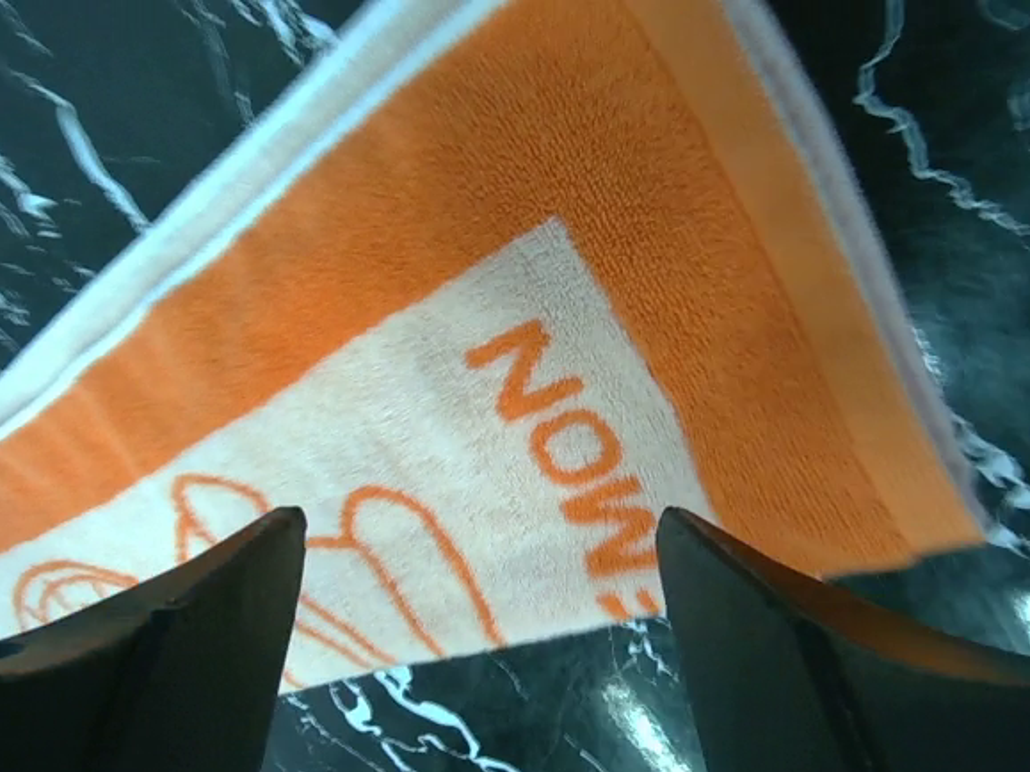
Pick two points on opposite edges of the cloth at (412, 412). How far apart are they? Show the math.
True span ≈ 19.9 cm
Edge pixels: (338, 46), (461, 652)
Span in the image = √((461 − 338)² + (652 − 46)²) = 618 px
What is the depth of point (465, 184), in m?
0.171
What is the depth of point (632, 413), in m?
0.188
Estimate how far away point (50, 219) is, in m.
0.246
